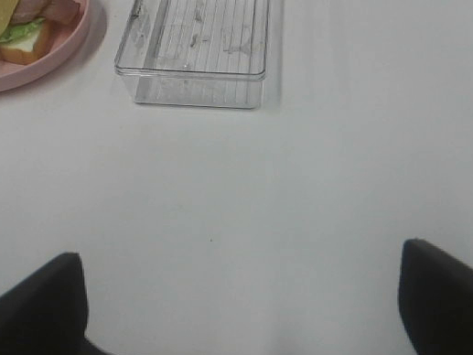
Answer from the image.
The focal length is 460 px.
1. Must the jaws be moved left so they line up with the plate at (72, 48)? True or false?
true
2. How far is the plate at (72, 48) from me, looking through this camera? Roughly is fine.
It's 45 cm away.
